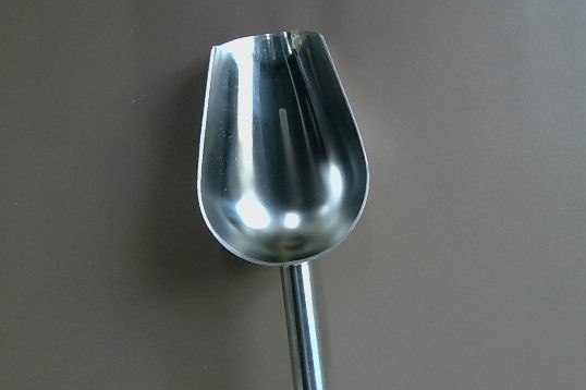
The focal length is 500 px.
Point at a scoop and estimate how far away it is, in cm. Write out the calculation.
Pixel: (284, 166)
Edge pixels: (205, 220), (357, 220)
Span in the image = 357 - 205 = 152 px
Actual span ≈ 8.5 cm
Depth = focal length × actual span / span in the image = 500 × 8.5 / 152 = 28.0 cm
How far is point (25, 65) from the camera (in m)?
0.324
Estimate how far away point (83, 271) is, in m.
0.317
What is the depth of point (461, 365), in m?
0.316
